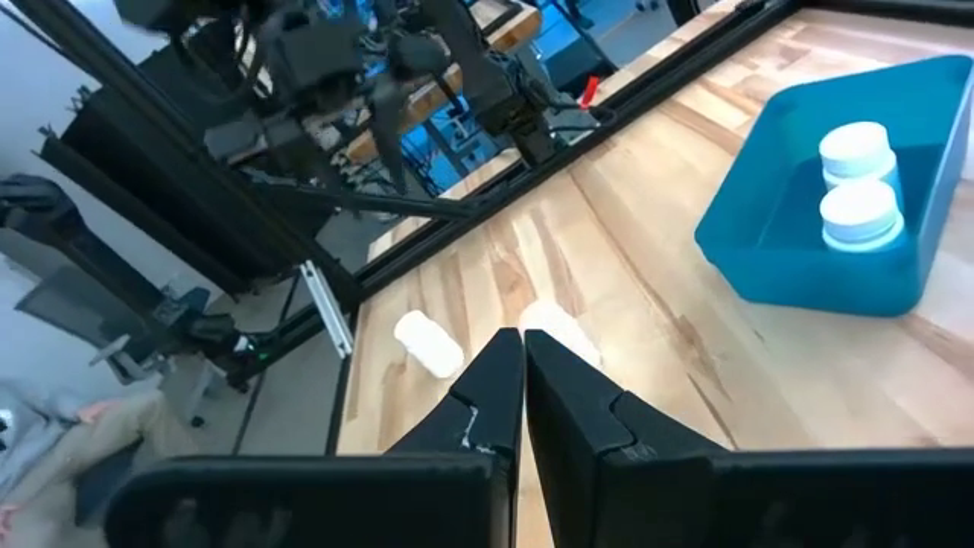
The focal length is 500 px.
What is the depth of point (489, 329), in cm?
53.7
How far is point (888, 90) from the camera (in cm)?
36.4
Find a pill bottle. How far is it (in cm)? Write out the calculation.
Location: (423, 337)
Edges: (415, 359), (443, 331)
Apparent size = sqrt((443 - 415)**2 + (359 - 331)**2) = 40 px
Physical size ~ 4.1 cm
Distance = focal length * physical size / apparent size = 500 * 4.1 / 40 = 51.2 cm
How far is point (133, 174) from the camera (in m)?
3.273
